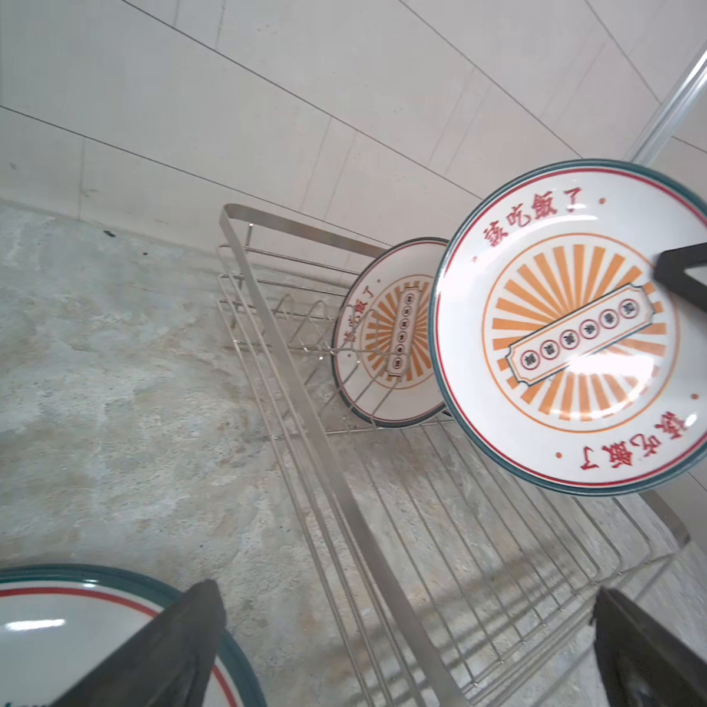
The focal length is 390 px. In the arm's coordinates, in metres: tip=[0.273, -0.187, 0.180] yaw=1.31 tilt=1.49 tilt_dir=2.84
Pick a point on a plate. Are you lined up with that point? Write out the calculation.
Plate: pixel (597, 384)
Where the gripper would land, going straight down: below the picture
Error right in the picture ≈ 0.113 m
Error up in the picture ≈ 0.138 m
Picture right, in the arm's axes = (cos(yaw), sin(yaw)) = (cos(1.31), sin(1.31)) = (0.258, 0.966)
Picture up, in the arm's axes = (-sin(yaw), cos(yaw)) = (-0.966, 0.258)
Move = error right × picture right + error up × picture up = 0.113 × (0.258, 0.966) + 0.138 × (-0.966, 0.258) = (-0.104, 0.145) m
Target = tip + move = (0.273, -0.187) + (-0.104, 0.145) = (0.169, -0.042) m
Distance to move = √((-0.104)² + 0.145²) = 0.178 m
Lined up (within 0.02 m)? 0.178 ≥ 0.02, so no
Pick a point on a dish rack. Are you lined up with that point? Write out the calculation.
Dish rack: pixel (463, 563)
Where the gripper would land, going straight down: below the picture
Error right in the picture ≈ 0.146 m
Error up in the picture ≈ 0.159 m
Picture right, in the arm's axes = (cos(yaw), sin(yaw)) = (cos(1.31), sin(1.31)) = (0.258, 0.966)
Picture up, in the arm's axes = (-sin(yaw), cos(yaw)) = (-0.966, 0.258)
Move = error right × picture right + error up × picture up = 0.146 × (0.258, 0.966) + 0.159 × (-0.966, 0.258) = (-0.116, 0.182) m
Target = tip + move = (0.273, -0.187) + (-0.116, 0.182) = (0.157, -0.005) m
Distance to move = √((-0.116)² + 0.182²) = 0.216 m
Lined up (within 0.02 m)? 0.216 ≥ 0.02, so no
